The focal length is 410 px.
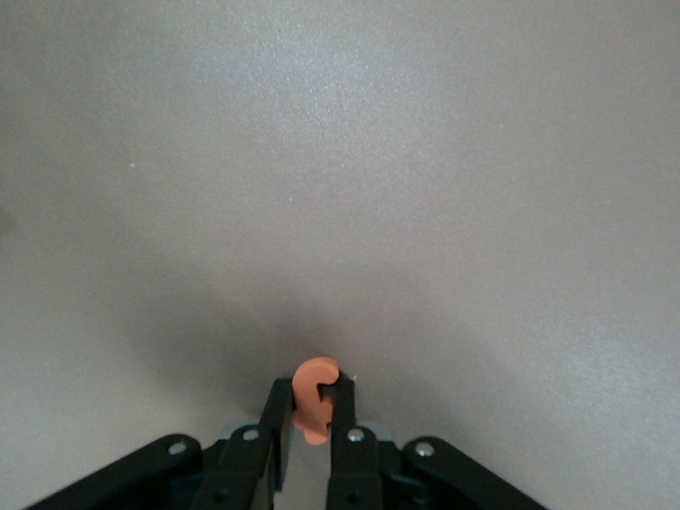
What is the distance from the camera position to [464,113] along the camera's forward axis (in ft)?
0.497

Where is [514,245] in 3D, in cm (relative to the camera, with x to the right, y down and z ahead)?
(6.5, -0.4, 15.5)

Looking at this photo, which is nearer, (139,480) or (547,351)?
(139,480)

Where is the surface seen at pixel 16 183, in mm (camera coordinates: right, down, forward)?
(-123, -28, 154)

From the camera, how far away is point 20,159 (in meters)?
0.153

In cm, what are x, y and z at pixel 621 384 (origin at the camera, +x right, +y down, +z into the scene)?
(10.8, 4.9, 15.8)

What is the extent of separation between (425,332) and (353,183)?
0.205ft

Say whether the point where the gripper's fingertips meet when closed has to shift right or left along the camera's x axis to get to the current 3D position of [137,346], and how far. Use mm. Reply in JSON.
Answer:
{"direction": "left", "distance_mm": 68}

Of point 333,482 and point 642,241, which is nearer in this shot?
point 333,482

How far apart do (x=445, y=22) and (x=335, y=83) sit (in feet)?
0.151

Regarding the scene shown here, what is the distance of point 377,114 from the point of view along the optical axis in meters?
0.152

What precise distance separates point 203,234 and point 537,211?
0.126 m

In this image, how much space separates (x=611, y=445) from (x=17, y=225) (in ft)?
0.802

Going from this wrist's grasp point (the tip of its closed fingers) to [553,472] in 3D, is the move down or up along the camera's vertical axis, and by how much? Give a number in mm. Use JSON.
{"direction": "down", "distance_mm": 25}

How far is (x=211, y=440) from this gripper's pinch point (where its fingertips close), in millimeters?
42

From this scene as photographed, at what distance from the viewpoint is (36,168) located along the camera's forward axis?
6.04 inches

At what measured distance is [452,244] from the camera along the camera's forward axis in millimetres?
155

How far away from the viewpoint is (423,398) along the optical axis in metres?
0.158

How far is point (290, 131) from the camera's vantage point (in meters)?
0.152

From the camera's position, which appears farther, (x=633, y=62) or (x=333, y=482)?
(x=633, y=62)

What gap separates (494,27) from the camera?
0.491 feet

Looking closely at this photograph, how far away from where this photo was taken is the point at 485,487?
0.096m

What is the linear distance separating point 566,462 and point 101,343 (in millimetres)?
187

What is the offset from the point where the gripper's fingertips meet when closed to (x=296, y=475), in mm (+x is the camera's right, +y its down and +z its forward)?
(-7, 26, -3)

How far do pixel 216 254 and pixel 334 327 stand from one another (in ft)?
0.172
